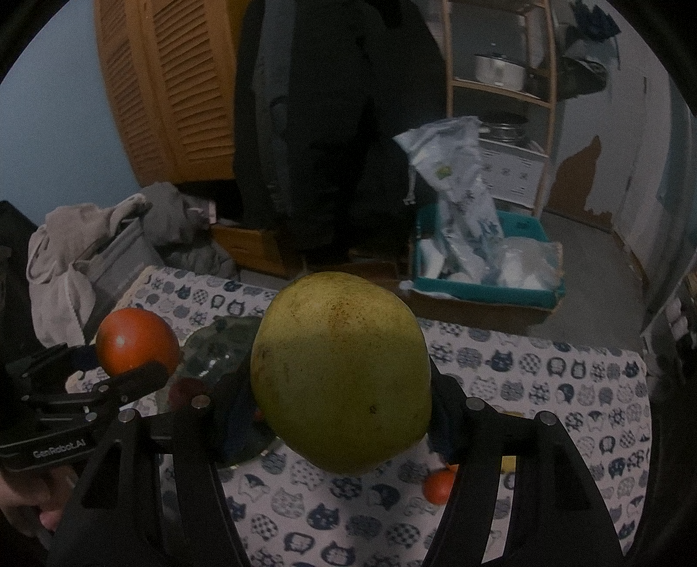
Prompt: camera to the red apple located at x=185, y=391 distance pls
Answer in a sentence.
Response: From the lens, the red apple located at x=185, y=391 is about 30.7cm away.

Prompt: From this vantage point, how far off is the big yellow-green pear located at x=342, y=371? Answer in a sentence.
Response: The photo places the big yellow-green pear located at x=342, y=371 at a depth of 6.6cm.

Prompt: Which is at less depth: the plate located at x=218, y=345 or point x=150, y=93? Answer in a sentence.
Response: Comparing the plate located at x=218, y=345 and point x=150, y=93, the smaller distance from the camera belongs to the plate located at x=218, y=345.

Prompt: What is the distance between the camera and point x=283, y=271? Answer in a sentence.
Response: The range from the camera to point x=283, y=271 is 97.8cm.

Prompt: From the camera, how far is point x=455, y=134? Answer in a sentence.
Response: The camera sees point x=455, y=134 at a depth of 46.0cm.

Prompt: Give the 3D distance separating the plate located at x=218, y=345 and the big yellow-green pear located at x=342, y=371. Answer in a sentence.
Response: Going straight from the plate located at x=218, y=345 to the big yellow-green pear located at x=342, y=371 covers 42.3cm.

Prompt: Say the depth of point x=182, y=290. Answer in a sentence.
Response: From the viewpoint of this photo, point x=182, y=290 is 51.4cm away.

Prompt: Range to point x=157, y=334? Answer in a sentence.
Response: The distance from the camera to point x=157, y=334 is 14.2cm.

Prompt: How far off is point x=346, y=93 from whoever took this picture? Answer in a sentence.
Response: The distance between the lens and point x=346, y=93 is 43.3cm.

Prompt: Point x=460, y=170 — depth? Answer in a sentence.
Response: From where the picture was taken, point x=460, y=170 is about 50.0cm away.

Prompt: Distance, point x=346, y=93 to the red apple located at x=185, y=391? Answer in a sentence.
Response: distance from point x=346, y=93 to the red apple located at x=185, y=391 is roughly 57.8cm

